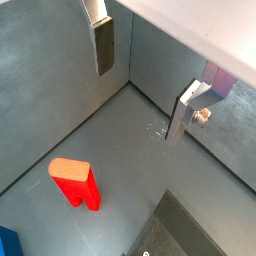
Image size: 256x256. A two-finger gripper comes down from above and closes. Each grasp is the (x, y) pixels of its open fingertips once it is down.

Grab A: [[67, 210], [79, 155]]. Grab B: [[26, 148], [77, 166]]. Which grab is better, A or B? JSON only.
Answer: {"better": "A", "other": "finger_hits_object"}

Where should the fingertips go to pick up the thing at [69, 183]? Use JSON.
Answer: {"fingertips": [[48, 172], [103, 187]]}

